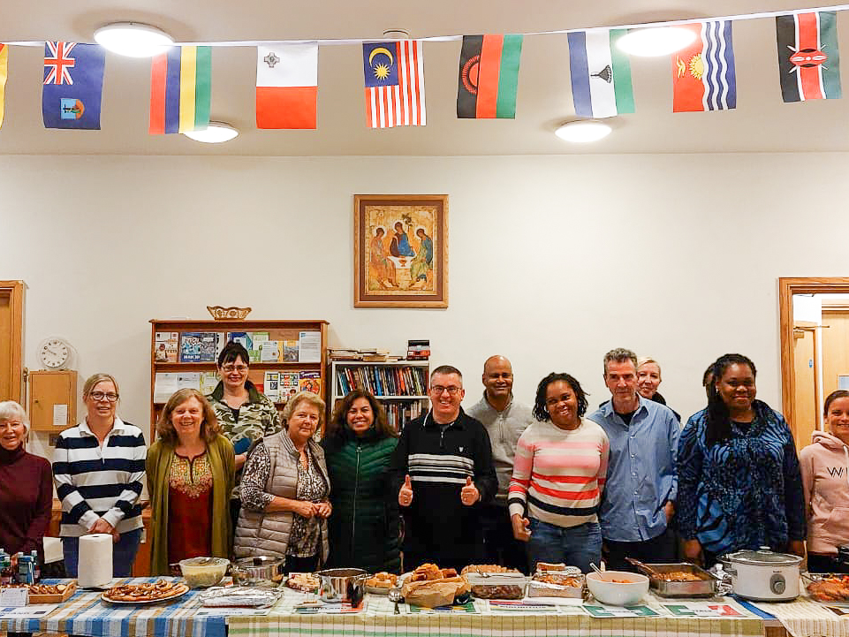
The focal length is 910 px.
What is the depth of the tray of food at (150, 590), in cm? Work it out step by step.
Edges: (101, 597), (190, 587)
True span ≈ 32.8 cm
Span in the image = √((190 − 101)² + (597 − 587)²) = 90 px
Distance = focal length × true span / span in the image = 910 × 32.8 / 90 = 331.6 cm
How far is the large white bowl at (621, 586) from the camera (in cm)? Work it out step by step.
Edges: (585, 584), (648, 589)
True span ≈ 22.6 cm
Span in the image = √((648 − 585)² + (589 − 584)²) = 63 px
Distance = focal length × true span / span in the image = 910 × 22.6 / 63 = 326.4 cm
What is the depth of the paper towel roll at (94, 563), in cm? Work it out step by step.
Edges: (94, 533), (94, 587)
True span ≈ 20.6 cm
Span in the image = 587 − 533 = 54 px
Distance = focal length × true span / span in the image = 910 × 20.6 / 54 = 347.1 cm
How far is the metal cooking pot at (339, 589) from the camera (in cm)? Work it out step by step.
Edges: (317, 574), (367, 574)
True span ≈ 18.2 cm
Span in the image = 367 − 317 = 50 px
Distance = focal length × true span / span in the image = 910 × 18.2 / 50 = 331.2 cm
